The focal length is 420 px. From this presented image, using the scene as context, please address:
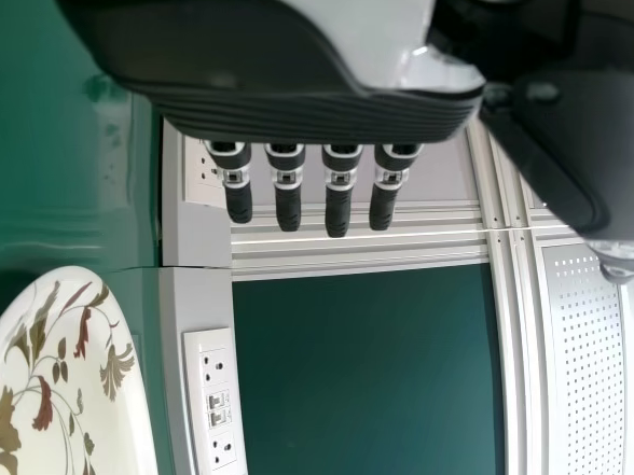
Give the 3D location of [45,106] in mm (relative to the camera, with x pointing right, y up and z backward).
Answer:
(-134, 64, -175)

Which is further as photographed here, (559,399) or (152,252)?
(559,399)

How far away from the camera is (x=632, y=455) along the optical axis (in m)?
0.533

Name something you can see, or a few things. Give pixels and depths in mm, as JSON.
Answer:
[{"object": "plate", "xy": [61, 403], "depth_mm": 151}, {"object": "socket strip", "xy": [216, 407], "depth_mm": 394}]

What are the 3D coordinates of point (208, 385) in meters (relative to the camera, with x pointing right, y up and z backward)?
(-0.107, -0.147, -0.394)

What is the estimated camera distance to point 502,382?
504 mm

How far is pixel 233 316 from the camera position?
1.519 feet

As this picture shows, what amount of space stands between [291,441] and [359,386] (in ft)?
0.333

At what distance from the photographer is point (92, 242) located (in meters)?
0.238

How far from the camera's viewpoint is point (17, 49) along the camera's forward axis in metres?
0.144

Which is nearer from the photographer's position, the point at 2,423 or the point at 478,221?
the point at 2,423

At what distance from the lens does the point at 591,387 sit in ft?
1.731

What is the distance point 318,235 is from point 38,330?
1.246 ft

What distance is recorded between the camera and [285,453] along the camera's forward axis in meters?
0.441

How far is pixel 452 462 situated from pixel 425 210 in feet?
1.082

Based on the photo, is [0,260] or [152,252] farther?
[152,252]

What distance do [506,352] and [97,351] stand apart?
483 mm

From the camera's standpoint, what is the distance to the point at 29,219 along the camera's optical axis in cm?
16.4
